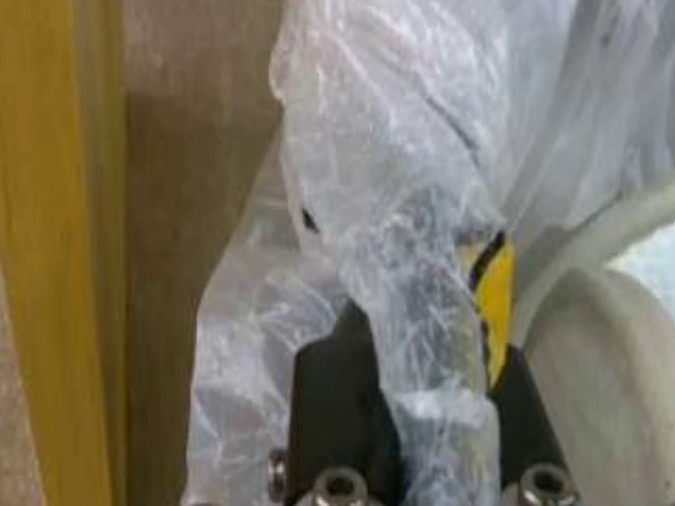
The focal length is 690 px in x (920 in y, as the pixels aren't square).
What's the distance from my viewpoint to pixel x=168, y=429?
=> 43 centimetres.
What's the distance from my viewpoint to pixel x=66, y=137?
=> 17 centimetres.
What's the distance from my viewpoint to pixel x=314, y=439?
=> 11 centimetres.
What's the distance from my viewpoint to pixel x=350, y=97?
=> 13 centimetres.
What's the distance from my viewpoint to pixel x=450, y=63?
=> 13 centimetres.
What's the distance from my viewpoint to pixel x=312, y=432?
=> 11 centimetres.
